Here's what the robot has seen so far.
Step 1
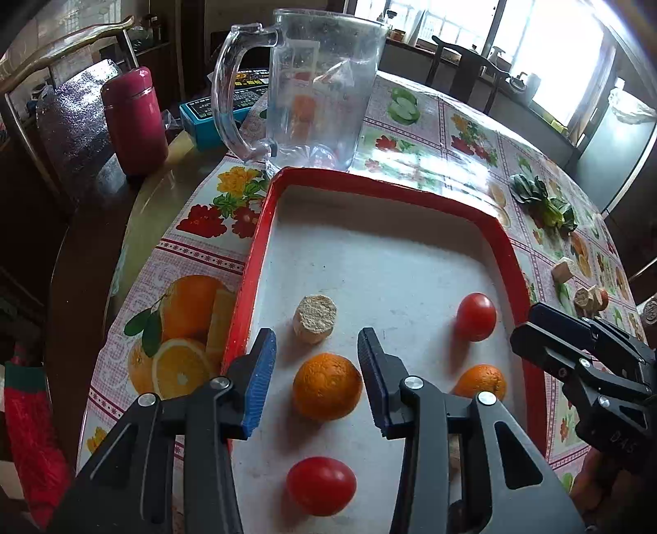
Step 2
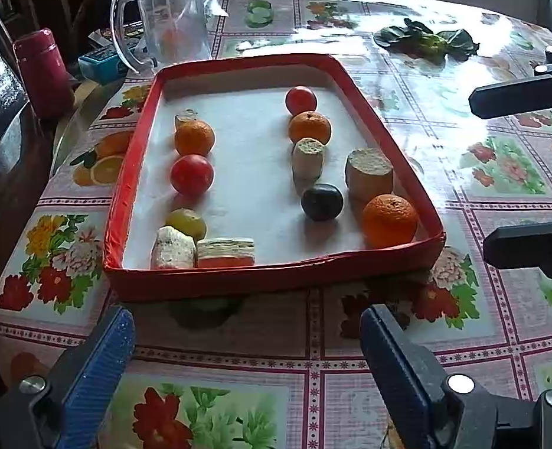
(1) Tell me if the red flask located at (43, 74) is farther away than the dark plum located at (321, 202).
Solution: yes
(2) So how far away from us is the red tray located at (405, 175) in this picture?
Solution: roughly 0.25 meters
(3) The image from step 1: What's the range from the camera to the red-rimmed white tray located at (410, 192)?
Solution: roughly 0.19 meters
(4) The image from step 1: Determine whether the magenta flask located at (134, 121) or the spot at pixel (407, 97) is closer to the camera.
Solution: the magenta flask located at (134, 121)
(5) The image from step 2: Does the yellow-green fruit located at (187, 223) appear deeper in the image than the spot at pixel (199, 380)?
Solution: yes
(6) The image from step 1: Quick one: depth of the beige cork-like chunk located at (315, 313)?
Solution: roughly 0.13 meters
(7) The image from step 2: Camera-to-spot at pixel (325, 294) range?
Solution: roughly 0.21 meters
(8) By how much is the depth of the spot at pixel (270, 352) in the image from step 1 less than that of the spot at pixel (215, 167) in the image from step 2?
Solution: 0.19 meters
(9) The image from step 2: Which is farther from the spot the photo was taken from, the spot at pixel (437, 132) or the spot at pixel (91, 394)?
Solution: the spot at pixel (437, 132)
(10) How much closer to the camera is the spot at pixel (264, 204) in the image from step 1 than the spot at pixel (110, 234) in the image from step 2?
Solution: 0.05 meters
